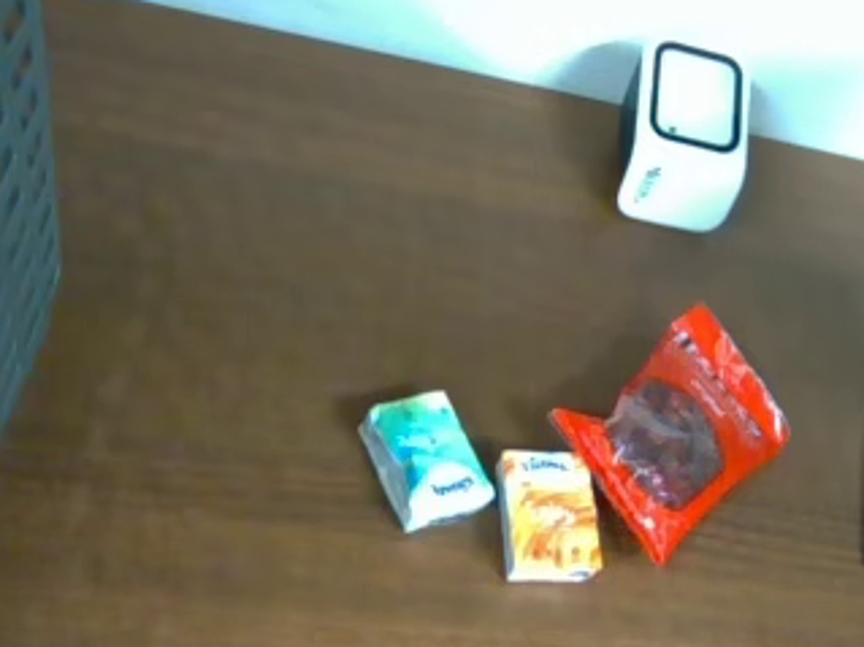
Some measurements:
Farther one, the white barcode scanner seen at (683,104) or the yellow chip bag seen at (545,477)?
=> The white barcode scanner.
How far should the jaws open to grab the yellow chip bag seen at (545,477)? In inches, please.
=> 2.0 inches.
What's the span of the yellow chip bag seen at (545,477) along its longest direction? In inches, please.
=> 2.9 inches.
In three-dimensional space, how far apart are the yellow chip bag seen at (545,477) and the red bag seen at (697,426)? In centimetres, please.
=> 11.1 centimetres.
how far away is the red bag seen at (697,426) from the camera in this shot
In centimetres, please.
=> 55.7 centimetres.
